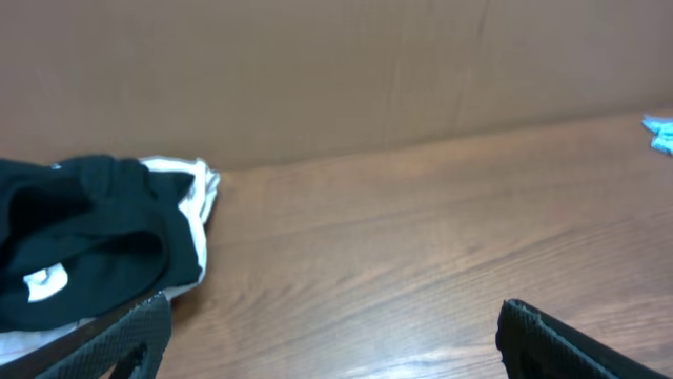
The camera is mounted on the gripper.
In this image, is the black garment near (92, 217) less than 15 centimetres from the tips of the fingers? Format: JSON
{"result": false}
